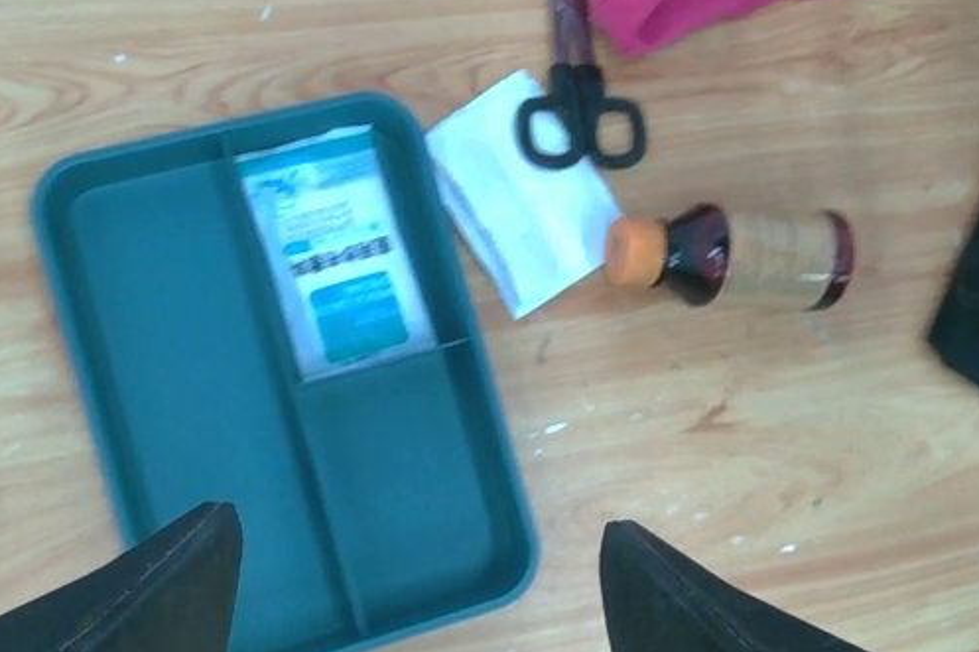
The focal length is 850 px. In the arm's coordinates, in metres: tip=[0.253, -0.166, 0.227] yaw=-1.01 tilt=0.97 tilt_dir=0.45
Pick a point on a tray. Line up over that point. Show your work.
Tray: pixel (355, 459)
Going straight down, the gripper lands at: (340, 511)
Gap right in the image ≈ 0.006 m
Gap up in the image ≈ 0.021 m
Image right, in the arm's axes = (cos(yaw), sin(yaw)) = (cos(-1.01), sin(-1.01)) = (0.532, -0.847)
Image up, in the arm's axes = (-sin(yaw), cos(yaw)) = (0.847, 0.532)
Move = gap right × image right + gap up × image up = 0.006 × (0.532, -0.847) + 0.021 × (0.847, 0.532) = (0.021, 0.006) m
New position = tip + move = (0.253, -0.166) + (0.021, 0.006) = (0.274, -0.160) m
Distance to move = √(0.021² + 0.006²) = 0.022 m
Lined up already (within 0.02 m)? 0.022 ≥ 0.02, so no
